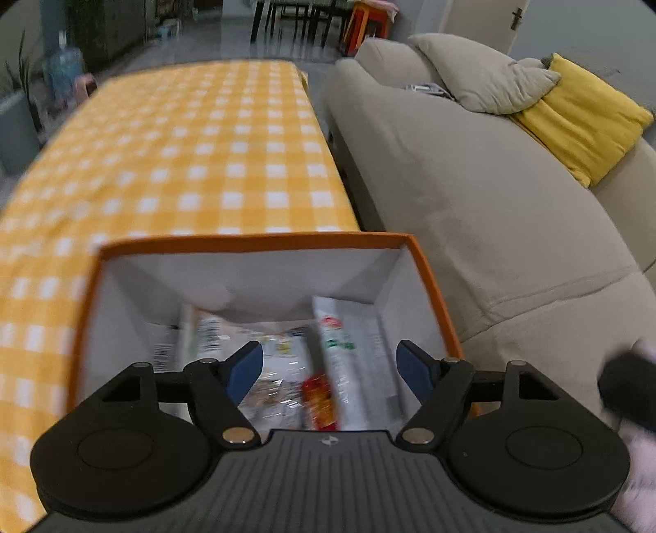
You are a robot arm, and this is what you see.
How far away does the grey cushion at pixel <480, 78> sit from the point where this was shot in cm?
~69.6 cm
Could you tell me how far apart the grey-white packet at pixel <349, 361> and the open orange box at pixel <254, 243> really are in cm?
~10.7 cm
Camera-wise, the grey-white packet at pixel <349, 361> or the open orange box at pixel <254, 243>, which is closer?
the open orange box
In three-dimensional space, how far apart are the red packet at pixel <318, 400> and the grey cushion at pixel <480, 78> in cm?
~95.6 cm
the surface at <381, 125> vs the red packet at pixel <318, 400>, which is further away
the surface at <381, 125>
Distance, the surface at <478, 103> to the surface at <528, 490> in cm?
~93.7 cm
